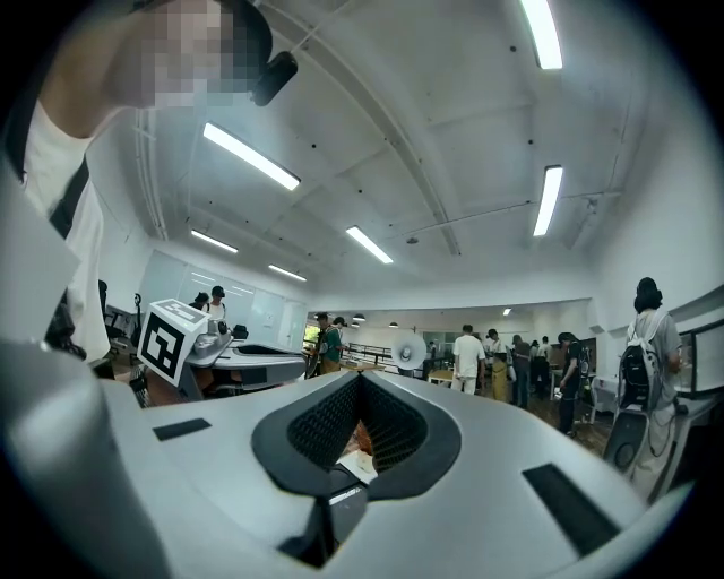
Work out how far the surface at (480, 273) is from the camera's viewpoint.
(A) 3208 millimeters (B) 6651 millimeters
(A)
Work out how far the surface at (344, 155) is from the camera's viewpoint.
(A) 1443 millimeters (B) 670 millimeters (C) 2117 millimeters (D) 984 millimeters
(C)
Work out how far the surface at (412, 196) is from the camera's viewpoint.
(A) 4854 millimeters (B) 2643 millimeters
(B)
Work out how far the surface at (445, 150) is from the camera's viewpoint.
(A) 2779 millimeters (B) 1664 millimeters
(B)
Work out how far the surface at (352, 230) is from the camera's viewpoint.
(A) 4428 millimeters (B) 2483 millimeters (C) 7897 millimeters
(B)
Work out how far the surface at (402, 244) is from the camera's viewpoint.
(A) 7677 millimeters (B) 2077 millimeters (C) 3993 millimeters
(C)
